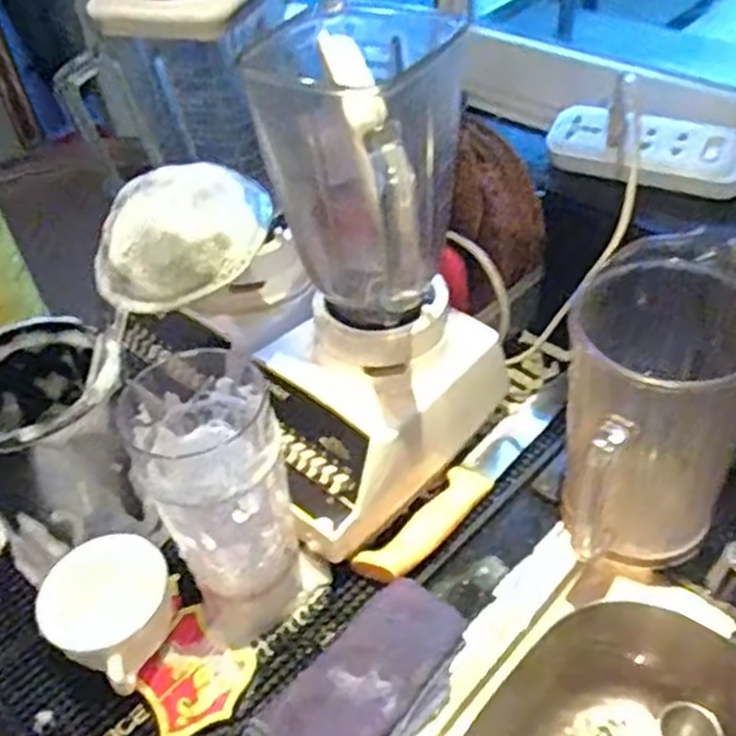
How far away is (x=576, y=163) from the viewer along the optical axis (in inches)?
28.35

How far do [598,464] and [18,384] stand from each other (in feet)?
1.449

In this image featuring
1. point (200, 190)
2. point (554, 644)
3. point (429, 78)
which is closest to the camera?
point (429, 78)

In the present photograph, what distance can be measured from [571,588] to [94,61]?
527mm

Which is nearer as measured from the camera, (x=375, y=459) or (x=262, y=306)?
(x=375, y=459)

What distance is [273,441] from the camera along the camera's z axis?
1.585 feet

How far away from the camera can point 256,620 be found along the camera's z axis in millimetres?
589

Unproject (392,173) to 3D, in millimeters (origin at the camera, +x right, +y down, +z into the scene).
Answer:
(13, -106, 426)

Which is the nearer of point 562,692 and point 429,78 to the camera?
point 429,78

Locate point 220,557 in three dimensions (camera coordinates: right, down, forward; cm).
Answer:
(-9.7, 12.4, 51.5)

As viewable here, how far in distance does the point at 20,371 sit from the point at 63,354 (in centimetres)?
3.4

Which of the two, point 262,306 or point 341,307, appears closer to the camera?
point 341,307

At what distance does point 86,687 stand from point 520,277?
501 millimetres

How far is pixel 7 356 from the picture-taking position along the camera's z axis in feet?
1.989

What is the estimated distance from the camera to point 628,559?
1.959 ft

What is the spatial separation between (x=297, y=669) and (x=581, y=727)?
25.6cm

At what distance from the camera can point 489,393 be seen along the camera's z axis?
662 millimetres

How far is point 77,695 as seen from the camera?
568 mm

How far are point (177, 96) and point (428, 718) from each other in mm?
467

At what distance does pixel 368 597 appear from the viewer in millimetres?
594

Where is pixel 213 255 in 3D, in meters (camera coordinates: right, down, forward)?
(-0.102, -0.074, 0.517)

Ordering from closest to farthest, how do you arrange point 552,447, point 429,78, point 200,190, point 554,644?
point 429,78
point 200,190
point 554,644
point 552,447

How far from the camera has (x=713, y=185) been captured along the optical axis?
655mm
